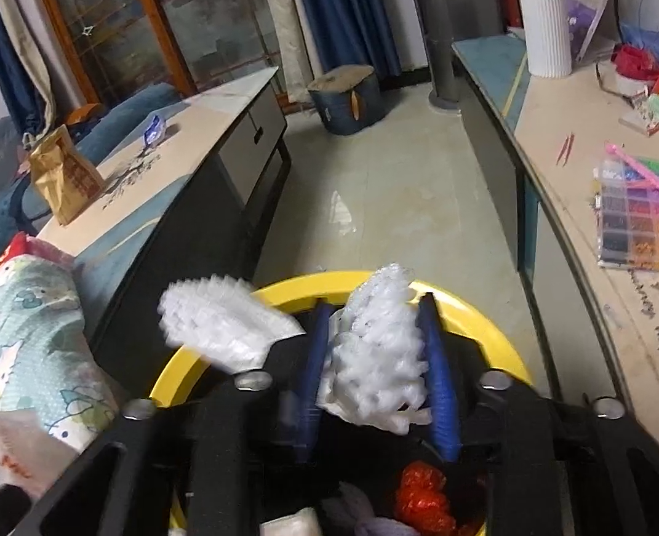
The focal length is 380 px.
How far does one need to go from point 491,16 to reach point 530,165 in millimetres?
1253

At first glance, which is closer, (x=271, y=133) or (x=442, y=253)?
(x=442, y=253)

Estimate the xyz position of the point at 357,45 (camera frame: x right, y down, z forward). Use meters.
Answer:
(0.118, -1.061, 1.595)

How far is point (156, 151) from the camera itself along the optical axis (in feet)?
3.498

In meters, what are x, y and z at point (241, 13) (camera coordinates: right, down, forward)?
(-0.571, -1.487, 1.855)

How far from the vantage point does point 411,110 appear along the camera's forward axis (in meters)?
1.627

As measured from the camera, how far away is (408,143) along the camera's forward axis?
1434 mm

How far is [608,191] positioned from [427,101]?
4.925ft

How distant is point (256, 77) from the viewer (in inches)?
53.05

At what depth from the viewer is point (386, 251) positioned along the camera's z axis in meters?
1.068

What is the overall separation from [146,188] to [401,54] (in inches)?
59.12

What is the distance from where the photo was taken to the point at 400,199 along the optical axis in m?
1.209

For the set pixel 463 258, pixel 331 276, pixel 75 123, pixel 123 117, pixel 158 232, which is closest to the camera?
pixel 331 276

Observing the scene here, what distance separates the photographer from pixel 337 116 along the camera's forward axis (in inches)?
62.53

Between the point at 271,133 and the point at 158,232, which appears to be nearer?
the point at 158,232

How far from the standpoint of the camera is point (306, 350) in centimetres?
9.4

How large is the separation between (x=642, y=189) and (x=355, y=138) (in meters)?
1.406
